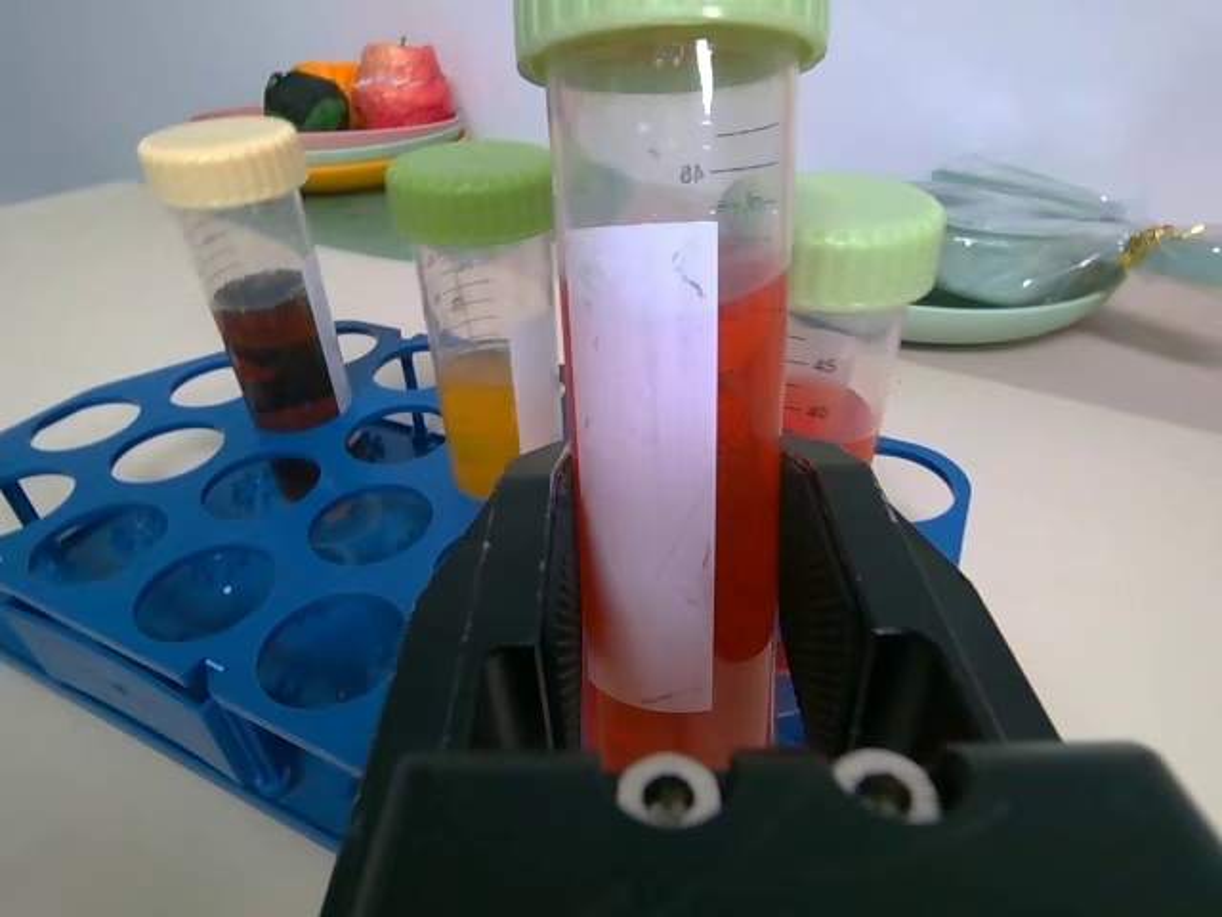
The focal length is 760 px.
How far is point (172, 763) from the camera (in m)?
0.16
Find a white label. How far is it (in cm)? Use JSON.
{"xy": [642, 281], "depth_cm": 7.4}
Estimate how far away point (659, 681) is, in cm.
8.9
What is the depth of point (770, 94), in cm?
7.2
